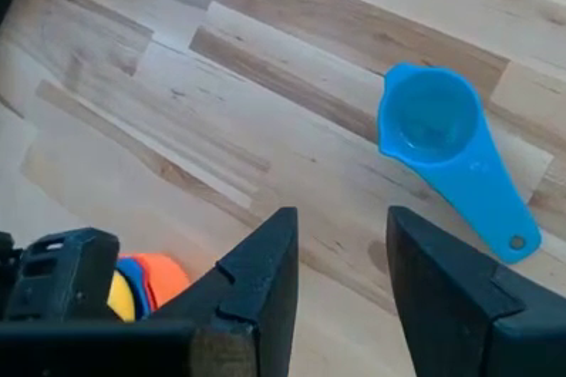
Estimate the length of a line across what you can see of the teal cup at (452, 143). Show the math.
Physical span ≈ 11.9 cm
Opposite edges: (383, 80), (532, 215)
Span in pixels = sqrt((532 - 383)^2 + (215 - 80)^2) = 201 px
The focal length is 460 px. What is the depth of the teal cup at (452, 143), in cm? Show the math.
Distance = focal length * physical span / span in pixels = 460 * 11.9 / 201 = 27.2 cm
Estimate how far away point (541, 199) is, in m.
0.28
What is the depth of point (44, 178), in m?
0.42
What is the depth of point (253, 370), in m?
0.05
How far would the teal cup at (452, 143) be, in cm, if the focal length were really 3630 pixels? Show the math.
Distance = focal length * physical span / span in pixels = 3630 * 11.9 / 201 = 214.9 cm
